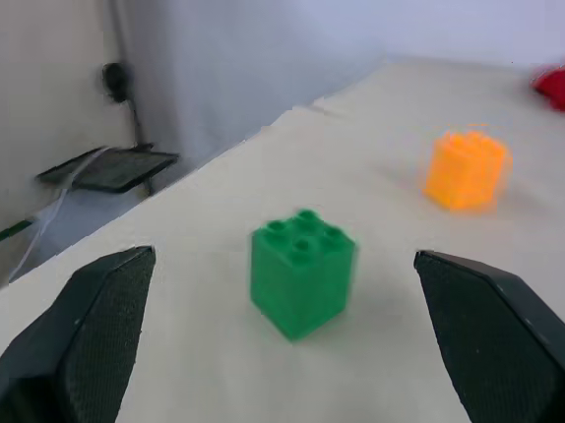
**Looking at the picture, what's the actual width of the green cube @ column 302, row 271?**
Approx. 51 mm

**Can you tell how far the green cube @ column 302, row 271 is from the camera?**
Approx. 147 mm

